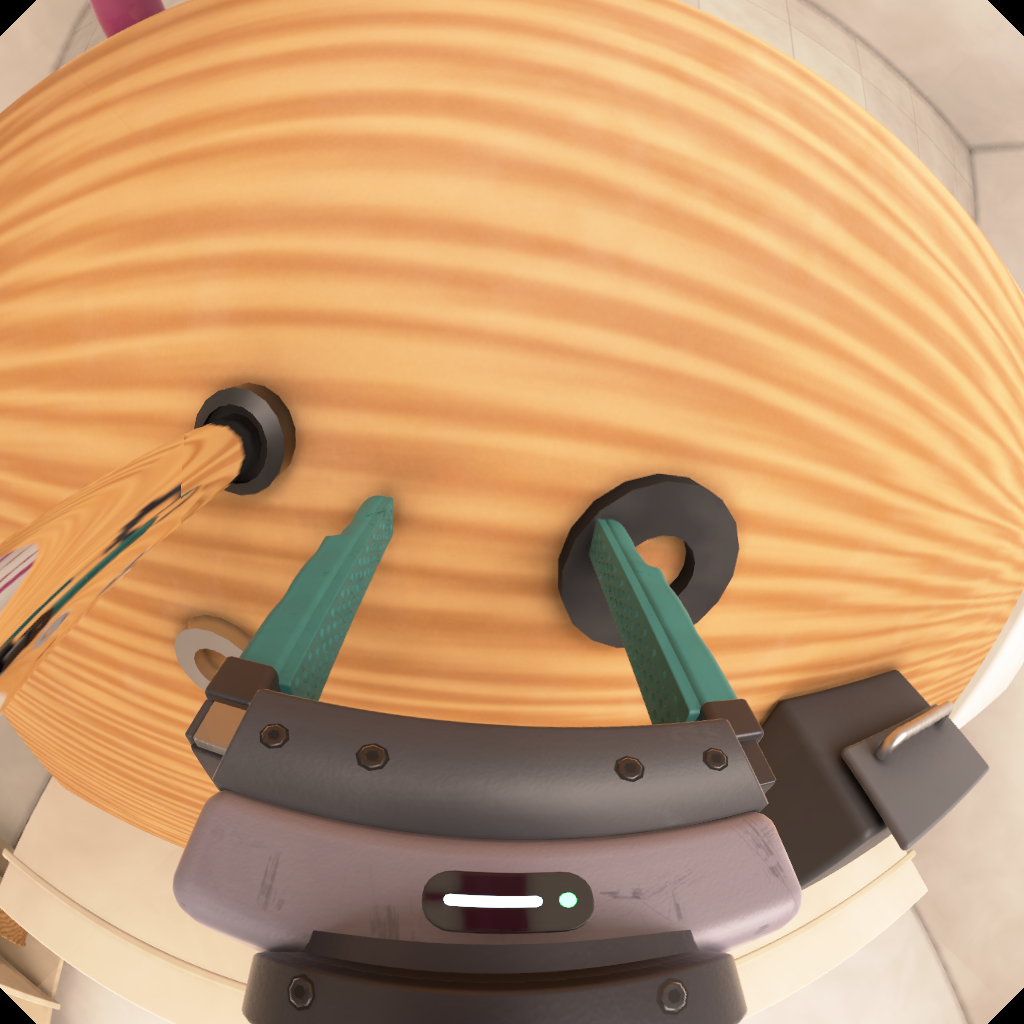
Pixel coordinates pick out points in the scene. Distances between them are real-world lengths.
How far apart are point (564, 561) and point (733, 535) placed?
8.2 centimetres

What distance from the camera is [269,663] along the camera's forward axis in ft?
0.236

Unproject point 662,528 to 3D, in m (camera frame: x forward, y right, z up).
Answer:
(0.173, 0.065, -0.007)

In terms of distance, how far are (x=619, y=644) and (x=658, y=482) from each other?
85 millimetres

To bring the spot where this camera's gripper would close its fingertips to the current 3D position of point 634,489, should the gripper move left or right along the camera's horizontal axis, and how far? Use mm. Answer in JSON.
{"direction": "right", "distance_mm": 56}

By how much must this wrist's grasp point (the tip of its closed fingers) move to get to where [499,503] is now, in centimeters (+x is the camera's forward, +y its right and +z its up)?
(0.4, 0.2, 0.9)

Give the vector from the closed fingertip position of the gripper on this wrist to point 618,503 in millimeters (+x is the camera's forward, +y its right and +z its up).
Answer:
(-2, 50, 9)

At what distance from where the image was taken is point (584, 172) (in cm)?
12.0

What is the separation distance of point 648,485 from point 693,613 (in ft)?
0.258

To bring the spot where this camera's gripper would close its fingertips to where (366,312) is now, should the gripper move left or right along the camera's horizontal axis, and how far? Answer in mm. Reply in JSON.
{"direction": "left", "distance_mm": 46}

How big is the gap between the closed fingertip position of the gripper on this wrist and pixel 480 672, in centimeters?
9.0

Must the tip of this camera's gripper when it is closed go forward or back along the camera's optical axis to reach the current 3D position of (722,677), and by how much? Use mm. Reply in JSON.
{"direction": "back", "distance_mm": 82}

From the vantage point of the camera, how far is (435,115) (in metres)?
0.105

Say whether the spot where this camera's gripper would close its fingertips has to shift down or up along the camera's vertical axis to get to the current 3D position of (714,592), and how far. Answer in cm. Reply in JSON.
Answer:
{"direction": "down", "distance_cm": 3.4}

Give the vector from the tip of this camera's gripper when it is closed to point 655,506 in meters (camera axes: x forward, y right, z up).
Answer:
(0.000, 0.067, 0.008)

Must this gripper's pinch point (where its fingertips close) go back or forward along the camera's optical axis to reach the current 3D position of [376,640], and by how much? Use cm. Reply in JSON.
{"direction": "forward", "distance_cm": 2.8}

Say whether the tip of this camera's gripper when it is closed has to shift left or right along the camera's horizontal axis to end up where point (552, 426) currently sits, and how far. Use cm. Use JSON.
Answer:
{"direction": "right", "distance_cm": 2.3}

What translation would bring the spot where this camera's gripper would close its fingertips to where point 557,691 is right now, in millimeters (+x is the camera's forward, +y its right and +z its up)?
(55, 33, -96)

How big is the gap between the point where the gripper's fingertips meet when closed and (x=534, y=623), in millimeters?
61

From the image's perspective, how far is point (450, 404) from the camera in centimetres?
15.4
